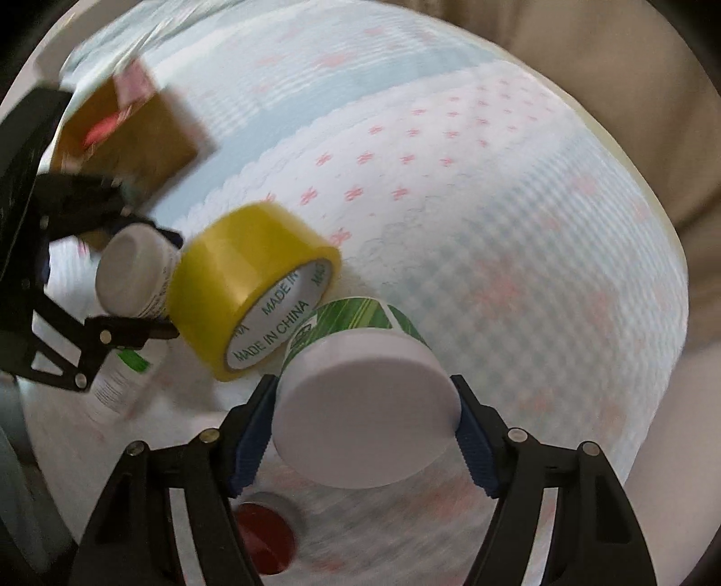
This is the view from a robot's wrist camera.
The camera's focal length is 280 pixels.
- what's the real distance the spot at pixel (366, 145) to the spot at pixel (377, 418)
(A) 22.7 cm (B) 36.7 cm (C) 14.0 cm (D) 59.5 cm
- (A) 22.7 cm
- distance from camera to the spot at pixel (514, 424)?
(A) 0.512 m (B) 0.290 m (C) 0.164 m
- (C) 0.164 m
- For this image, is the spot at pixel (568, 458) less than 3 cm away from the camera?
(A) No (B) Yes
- (A) No
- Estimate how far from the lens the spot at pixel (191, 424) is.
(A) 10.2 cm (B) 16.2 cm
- (B) 16.2 cm
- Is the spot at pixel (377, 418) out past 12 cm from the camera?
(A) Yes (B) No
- (B) No
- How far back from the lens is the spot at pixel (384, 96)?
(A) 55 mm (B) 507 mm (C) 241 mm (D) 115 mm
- (C) 241 mm
